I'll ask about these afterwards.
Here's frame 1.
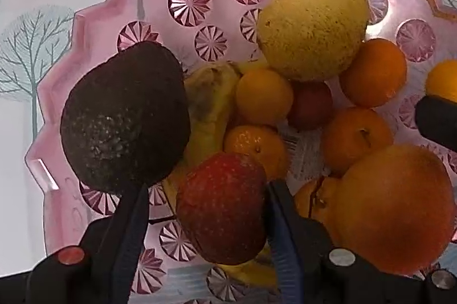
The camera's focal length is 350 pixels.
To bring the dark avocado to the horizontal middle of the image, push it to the right.
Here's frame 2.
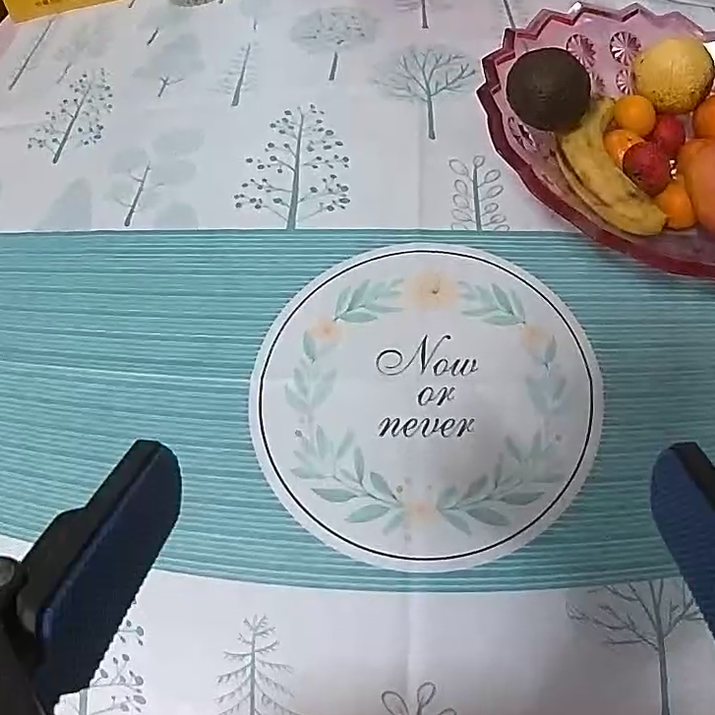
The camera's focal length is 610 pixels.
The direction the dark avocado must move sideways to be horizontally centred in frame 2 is left.
